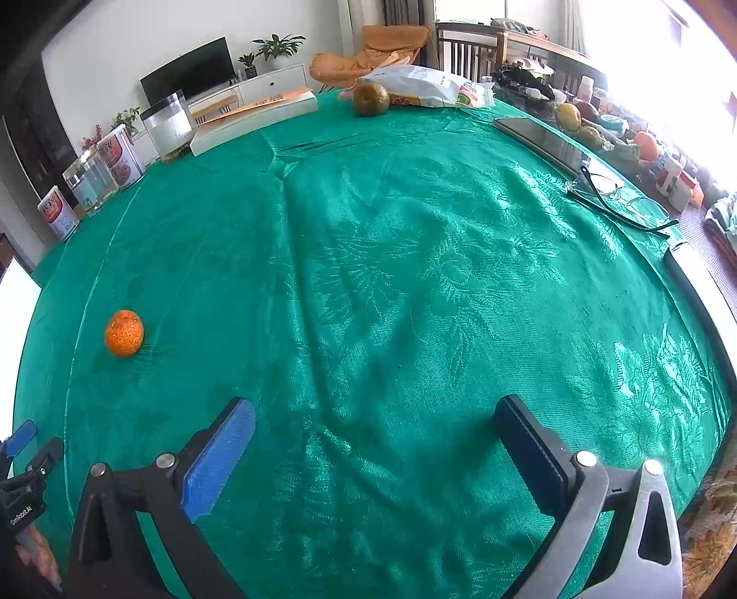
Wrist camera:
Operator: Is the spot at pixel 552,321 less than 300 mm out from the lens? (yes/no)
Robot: Yes.
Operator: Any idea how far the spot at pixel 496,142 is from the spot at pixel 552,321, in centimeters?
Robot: 21.9
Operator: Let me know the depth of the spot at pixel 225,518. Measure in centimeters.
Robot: 9.0
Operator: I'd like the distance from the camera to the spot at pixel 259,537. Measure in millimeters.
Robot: 86
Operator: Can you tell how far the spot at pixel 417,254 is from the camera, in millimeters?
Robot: 158
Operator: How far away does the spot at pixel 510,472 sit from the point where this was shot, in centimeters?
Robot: 9.3
